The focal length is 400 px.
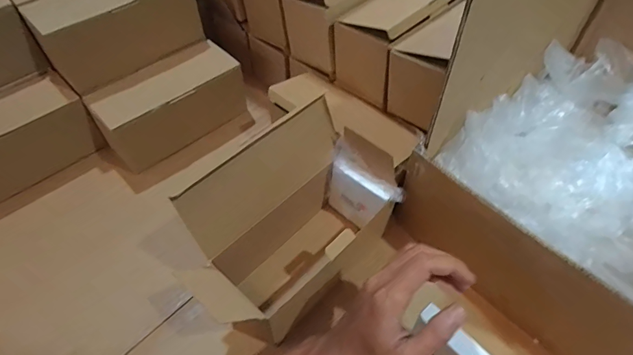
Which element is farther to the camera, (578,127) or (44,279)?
(44,279)

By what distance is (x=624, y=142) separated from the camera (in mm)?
451

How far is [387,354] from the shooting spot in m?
0.313

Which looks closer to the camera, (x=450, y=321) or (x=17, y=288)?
(x=450, y=321)

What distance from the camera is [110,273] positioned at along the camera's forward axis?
0.523 metres

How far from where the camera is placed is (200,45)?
2.126ft

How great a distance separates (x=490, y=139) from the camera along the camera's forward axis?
453 millimetres

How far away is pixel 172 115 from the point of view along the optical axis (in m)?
0.587

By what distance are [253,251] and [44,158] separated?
35.3 centimetres

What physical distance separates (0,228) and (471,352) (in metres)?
0.619

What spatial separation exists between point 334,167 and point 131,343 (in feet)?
1.032

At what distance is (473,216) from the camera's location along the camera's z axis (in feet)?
1.407

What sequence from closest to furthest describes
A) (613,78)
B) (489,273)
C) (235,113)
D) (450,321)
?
(450,321) < (489,273) < (613,78) < (235,113)

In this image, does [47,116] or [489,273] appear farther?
[47,116]

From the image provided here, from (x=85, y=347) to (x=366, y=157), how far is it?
39.9 centimetres

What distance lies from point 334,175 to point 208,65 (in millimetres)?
280

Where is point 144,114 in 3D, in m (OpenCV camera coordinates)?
(-0.241, -0.089, 0.556)

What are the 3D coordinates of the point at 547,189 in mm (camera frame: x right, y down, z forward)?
(257, 13, 442)

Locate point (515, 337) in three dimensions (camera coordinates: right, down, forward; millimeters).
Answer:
(230, 186, 460)

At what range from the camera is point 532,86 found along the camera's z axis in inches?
18.50

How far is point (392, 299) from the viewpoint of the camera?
31.3 centimetres

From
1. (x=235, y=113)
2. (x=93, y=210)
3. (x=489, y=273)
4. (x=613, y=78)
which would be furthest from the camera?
(x=235, y=113)

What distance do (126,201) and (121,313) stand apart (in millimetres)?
166
